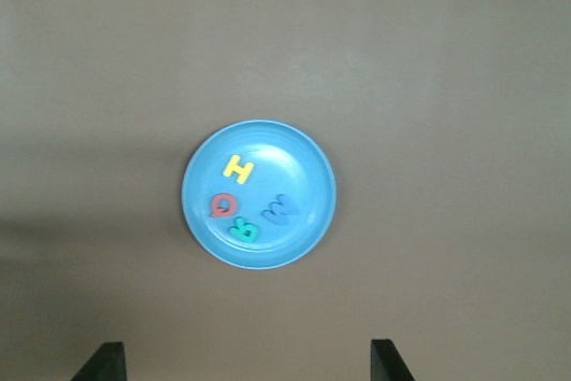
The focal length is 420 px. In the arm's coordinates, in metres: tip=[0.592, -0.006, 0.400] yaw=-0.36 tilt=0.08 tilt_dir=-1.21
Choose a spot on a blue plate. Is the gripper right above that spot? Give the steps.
Blue plate: pixel (258, 193)
Going straight down, the gripper lands at: (249, 187)
Error right in the image ~ 0.012 m
Error up in the image ~ -0.009 m
Image right, in the arm's axes = (cos(yaw), sin(yaw)) = (cos(-0.36), sin(-0.36)) = (0.936, -0.352)
Image up, in the arm's axes = (-sin(yaw), cos(yaw)) = (0.352, 0.936)
Move = error right * image right + error up * image up = 0.012 * (0.936, -0.352) + (-0.009) * (0.352, 0.936) = (0.008, -0.013) m
Target = tip + move = (0.592, -0.006) + (0.008, -0.013) = (0.600, -0.019) m
Distance to move = sqrt(0.008**2 + (-0.013)**2) = 0.015 m
Lined up (within 0.02 m)? 0.015 < 0.02, so yes
